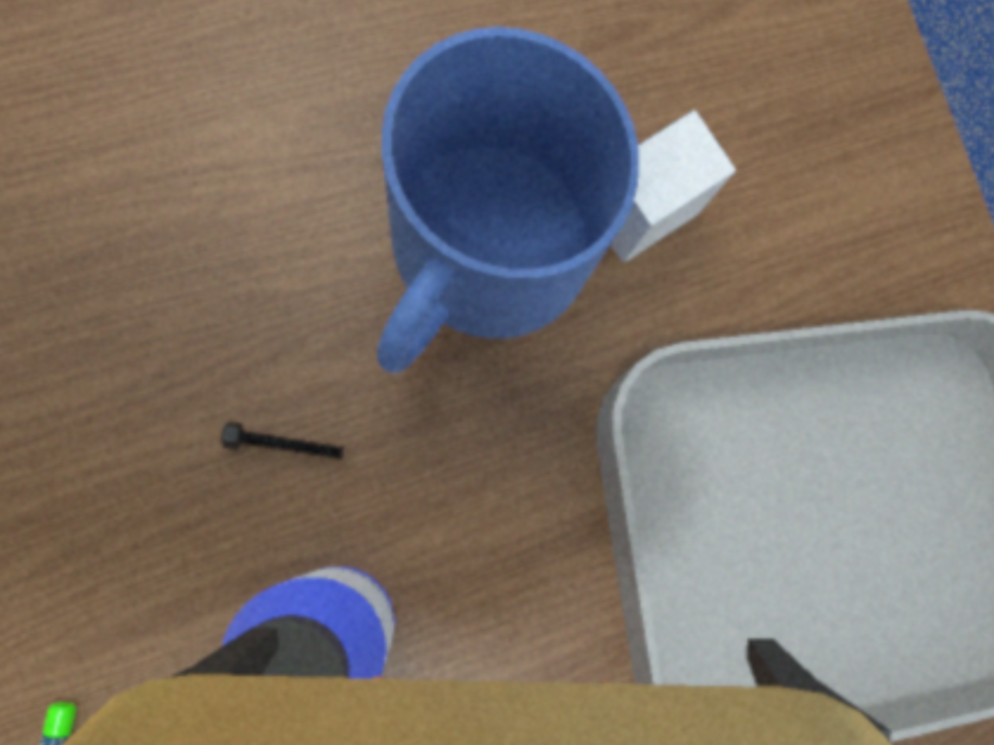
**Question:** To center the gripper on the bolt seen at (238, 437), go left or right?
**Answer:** left

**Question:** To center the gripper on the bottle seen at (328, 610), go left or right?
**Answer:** left

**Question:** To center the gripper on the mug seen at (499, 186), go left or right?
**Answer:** left

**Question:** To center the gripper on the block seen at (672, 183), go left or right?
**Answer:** right

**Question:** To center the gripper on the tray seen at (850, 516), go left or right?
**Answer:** right

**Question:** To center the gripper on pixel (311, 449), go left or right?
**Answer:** left

